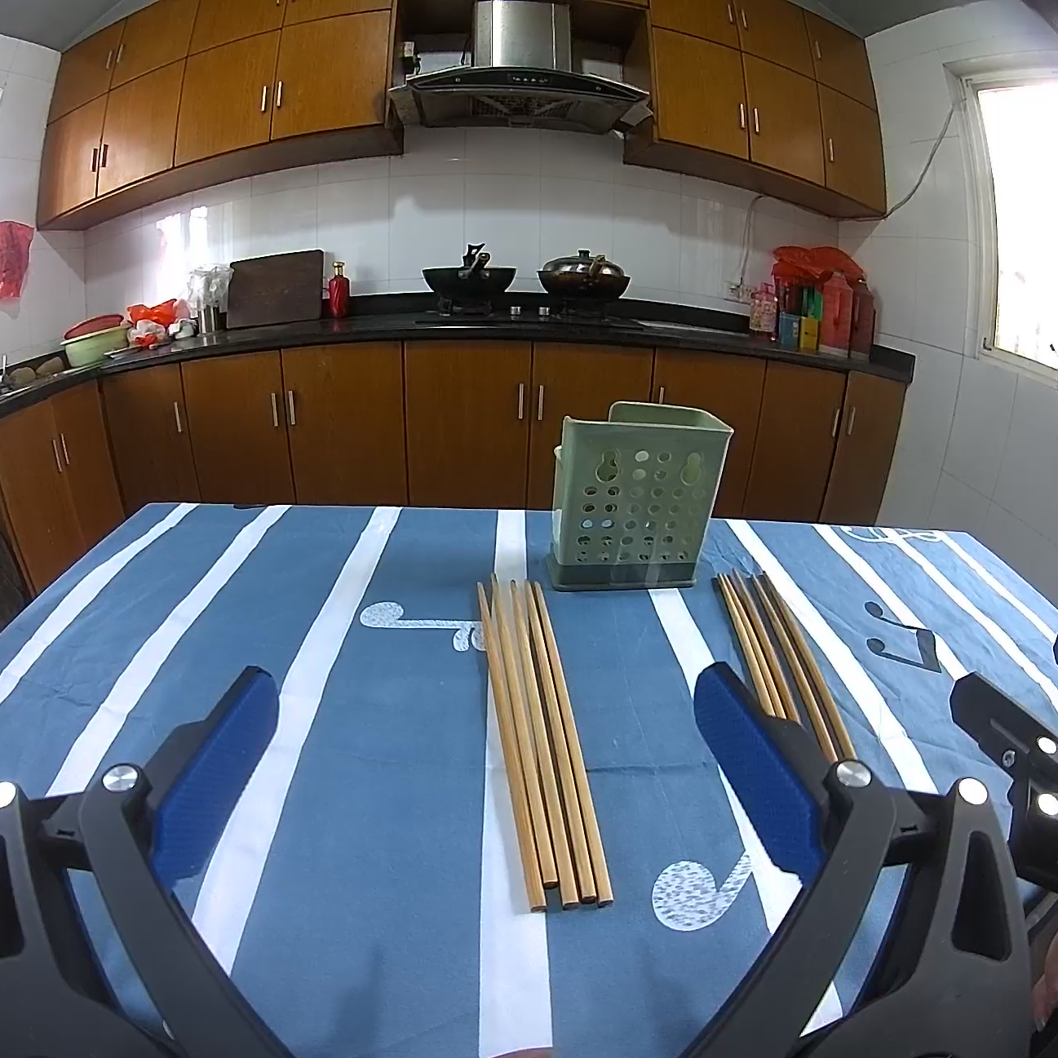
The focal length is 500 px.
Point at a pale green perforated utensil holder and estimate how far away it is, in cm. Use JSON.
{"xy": [627, 500], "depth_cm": 37.7}
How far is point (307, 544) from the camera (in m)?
0.473
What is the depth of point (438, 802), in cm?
23.1
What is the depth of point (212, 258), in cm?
169.8
